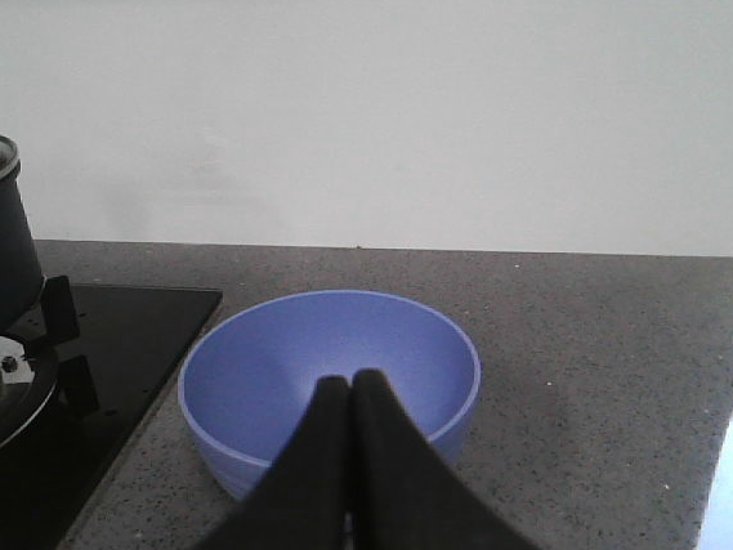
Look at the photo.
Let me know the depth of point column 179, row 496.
I'd estimate 342mm.
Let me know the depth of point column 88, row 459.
I'd estimate 364mm.
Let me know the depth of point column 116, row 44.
I'd estimate 549mm.
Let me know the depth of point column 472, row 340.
I'd estimate 468mm.
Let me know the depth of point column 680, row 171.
I'd estimate 537mm.
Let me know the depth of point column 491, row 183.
I'd estimate 565mm.
